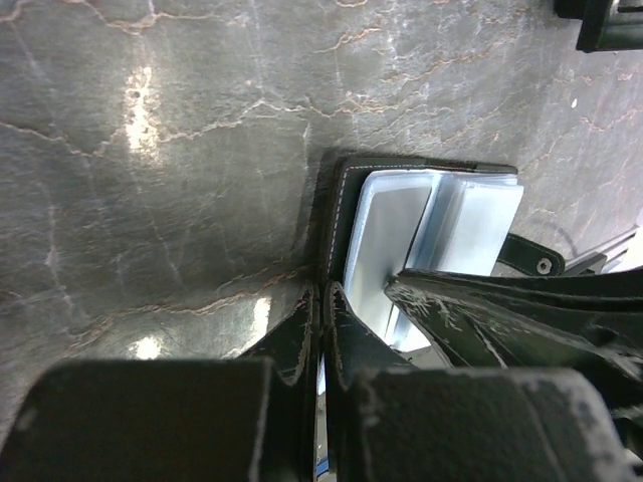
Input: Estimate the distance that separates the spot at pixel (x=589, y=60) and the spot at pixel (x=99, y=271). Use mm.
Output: 297 mm
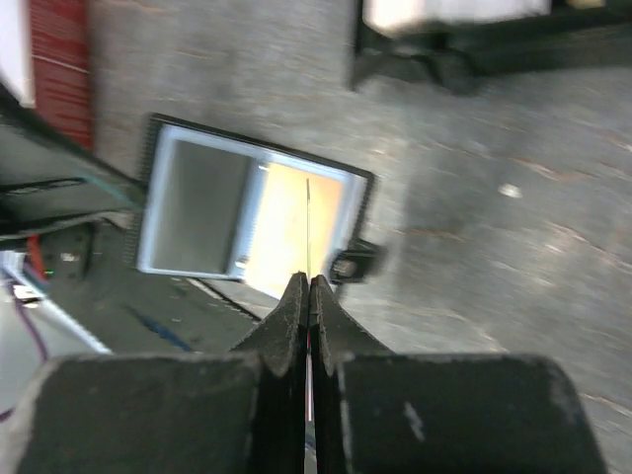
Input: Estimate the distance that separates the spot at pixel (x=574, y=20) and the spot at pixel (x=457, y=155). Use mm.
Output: 96 mm
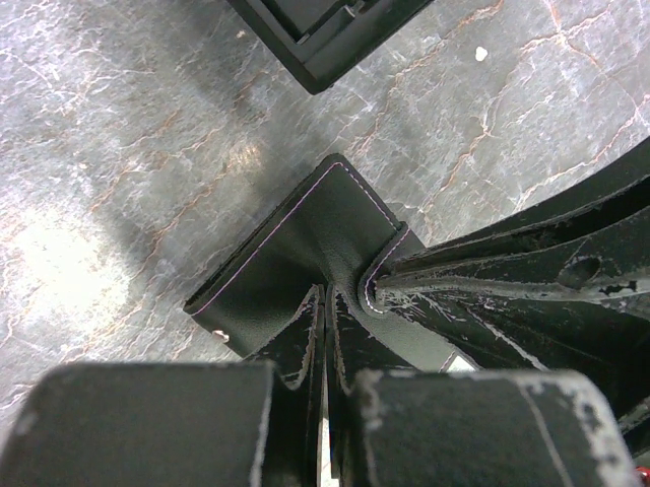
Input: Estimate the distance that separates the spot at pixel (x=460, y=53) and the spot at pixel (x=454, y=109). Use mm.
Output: 25 mm
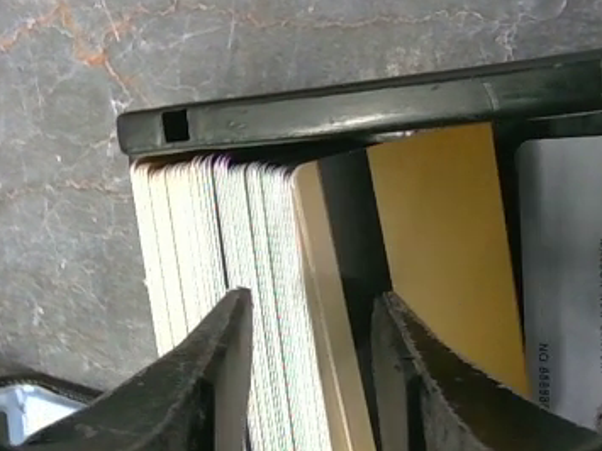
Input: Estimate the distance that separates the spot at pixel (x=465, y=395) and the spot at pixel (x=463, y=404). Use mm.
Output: 3 mm
